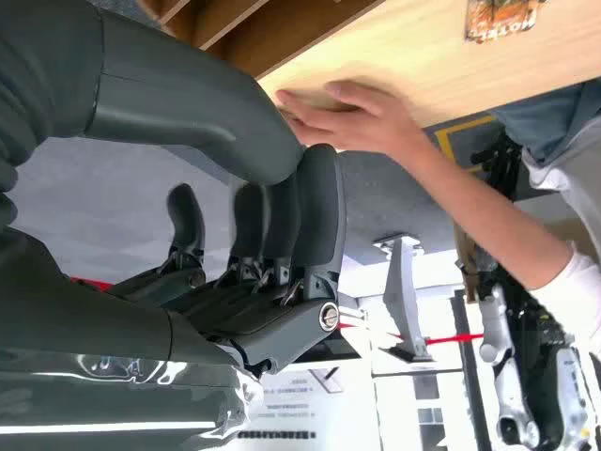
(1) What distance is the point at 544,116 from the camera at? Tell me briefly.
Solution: That's 0.753 m.
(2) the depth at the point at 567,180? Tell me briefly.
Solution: 0.766 m, roughly.
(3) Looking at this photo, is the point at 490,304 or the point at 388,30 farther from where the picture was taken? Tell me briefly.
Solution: Probably the point at 490,304.
